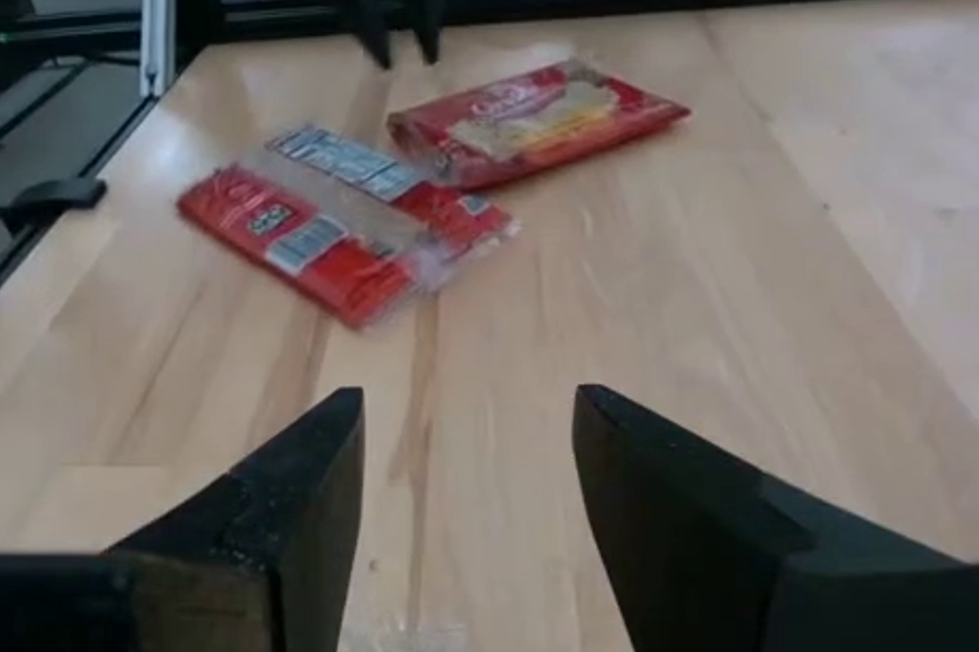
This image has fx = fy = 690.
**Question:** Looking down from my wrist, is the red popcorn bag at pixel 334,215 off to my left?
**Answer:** Yep.

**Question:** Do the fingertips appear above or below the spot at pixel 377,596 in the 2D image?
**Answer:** Above.

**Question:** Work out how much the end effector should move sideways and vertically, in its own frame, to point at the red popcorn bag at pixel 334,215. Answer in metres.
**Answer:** Left: 0.044 m and down: 0.028 m.

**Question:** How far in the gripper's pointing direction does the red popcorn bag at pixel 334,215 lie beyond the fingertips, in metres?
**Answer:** 0.241 m.

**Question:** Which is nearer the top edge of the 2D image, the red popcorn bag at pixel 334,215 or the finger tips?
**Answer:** The red popcorn bag at pixel 334,215.

